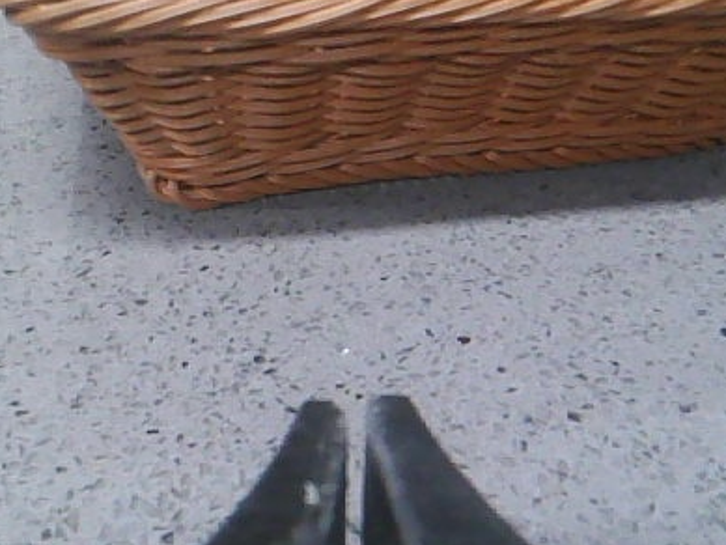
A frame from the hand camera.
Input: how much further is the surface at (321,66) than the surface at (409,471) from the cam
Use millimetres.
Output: 109 mm
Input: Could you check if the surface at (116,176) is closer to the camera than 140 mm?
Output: No
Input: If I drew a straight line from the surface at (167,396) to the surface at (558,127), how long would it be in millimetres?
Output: 125 mm
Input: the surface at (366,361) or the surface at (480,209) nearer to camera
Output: The surface at (366,361)
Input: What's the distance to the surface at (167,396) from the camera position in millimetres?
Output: 187 mm
